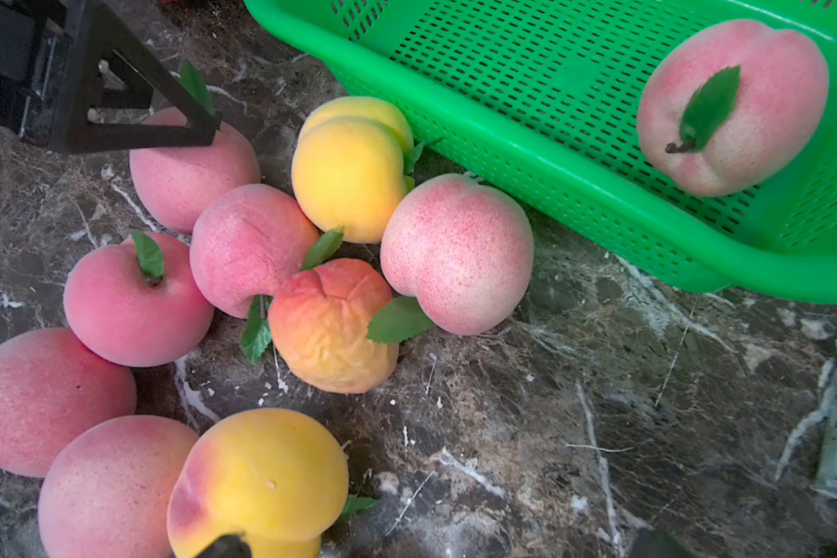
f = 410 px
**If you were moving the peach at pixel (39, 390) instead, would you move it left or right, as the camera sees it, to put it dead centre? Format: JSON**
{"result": "right"}

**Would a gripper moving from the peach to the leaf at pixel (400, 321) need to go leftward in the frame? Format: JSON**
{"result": "no"}

